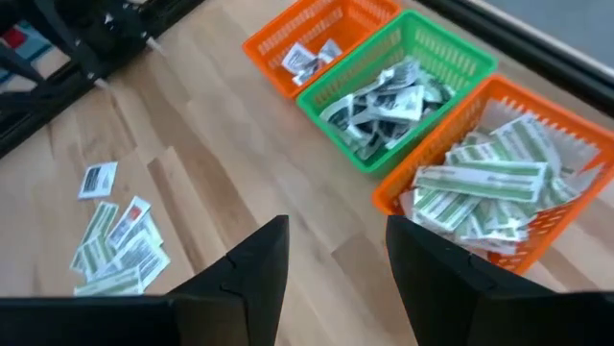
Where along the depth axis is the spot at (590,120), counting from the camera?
About 27.7 cm from the camera.
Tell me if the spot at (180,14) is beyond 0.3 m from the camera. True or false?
True.
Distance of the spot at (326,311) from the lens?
It's roughly 28.2 cm from the lens.
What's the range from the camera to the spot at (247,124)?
About 39.3 cm.
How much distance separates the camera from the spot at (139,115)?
Maybe 45.7 cm.
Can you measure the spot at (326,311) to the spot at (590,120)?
Best guess: 29.5 cm.
